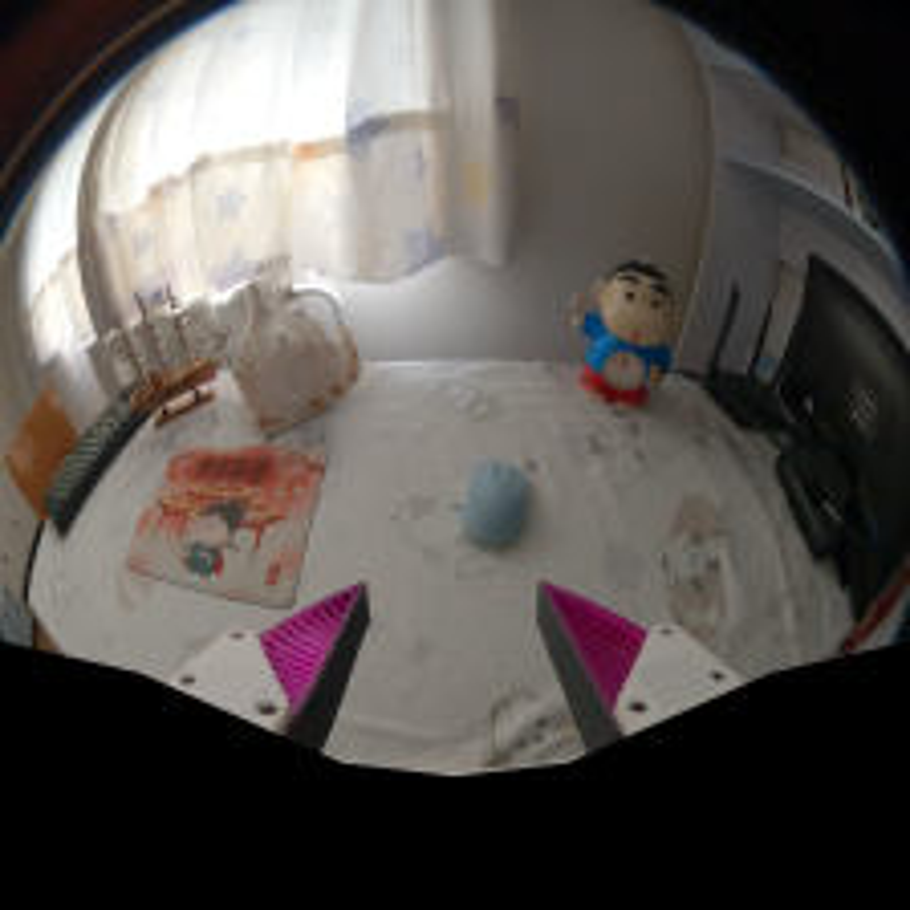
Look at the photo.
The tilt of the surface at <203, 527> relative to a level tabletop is 2 degrees.
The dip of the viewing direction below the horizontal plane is 46 degrees.
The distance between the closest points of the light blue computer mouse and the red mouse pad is 15.8 cm.
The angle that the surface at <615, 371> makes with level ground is 90 degrees.
